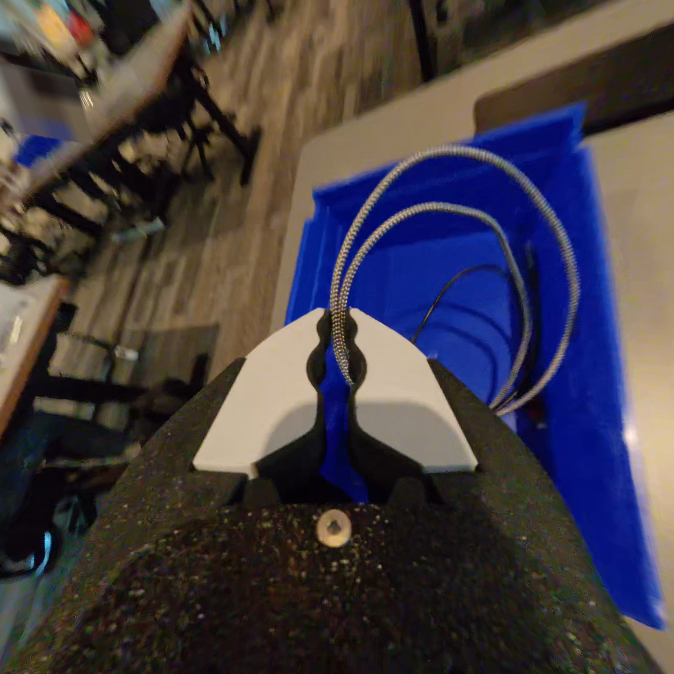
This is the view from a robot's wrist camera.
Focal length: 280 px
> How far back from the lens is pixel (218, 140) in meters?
about 2.52 metres
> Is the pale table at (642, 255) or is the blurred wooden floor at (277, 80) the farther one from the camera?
the blurred wooden floor
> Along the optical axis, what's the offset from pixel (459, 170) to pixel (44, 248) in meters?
about 3.25 metres
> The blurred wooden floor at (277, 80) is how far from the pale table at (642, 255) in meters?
about 3.07 metres
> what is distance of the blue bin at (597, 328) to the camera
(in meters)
about 0.15 metres
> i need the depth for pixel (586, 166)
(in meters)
about 0.17 metres
